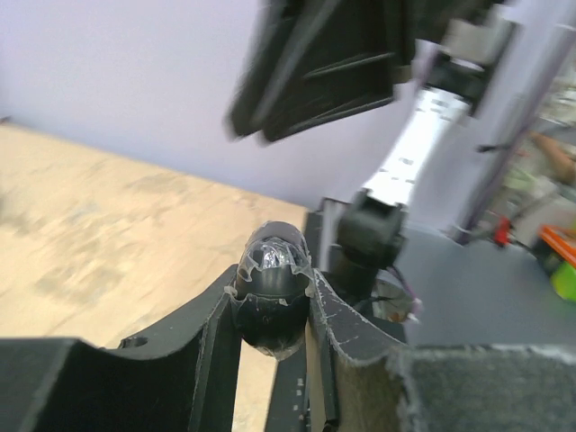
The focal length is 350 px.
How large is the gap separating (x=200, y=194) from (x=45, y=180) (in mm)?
256

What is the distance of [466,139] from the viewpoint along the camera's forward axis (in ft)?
2.199

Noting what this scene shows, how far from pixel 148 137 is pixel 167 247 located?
346 millimetres

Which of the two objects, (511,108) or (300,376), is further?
(511,108)

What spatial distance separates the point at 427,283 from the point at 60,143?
762 mm

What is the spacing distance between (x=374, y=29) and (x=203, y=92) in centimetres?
58.6

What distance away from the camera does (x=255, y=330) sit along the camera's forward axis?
0.111m

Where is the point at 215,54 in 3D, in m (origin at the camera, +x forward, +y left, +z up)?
(0.658, 0.148, 0.310)

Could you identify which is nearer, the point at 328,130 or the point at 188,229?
the point at 188,229

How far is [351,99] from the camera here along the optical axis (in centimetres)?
18.6

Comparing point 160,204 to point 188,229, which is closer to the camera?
point 188,229

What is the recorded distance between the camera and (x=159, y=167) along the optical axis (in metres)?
0.732

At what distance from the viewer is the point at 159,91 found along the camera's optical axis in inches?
27.72

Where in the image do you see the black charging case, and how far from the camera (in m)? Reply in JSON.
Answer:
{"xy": [270, 306], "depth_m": 0.109}

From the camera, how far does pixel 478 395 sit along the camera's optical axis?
31 millimetres

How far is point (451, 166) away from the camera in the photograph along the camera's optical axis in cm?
69.9

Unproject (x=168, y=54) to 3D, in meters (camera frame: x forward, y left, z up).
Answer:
(0.668, 0.240, 0.315)

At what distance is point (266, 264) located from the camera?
0.117 metres
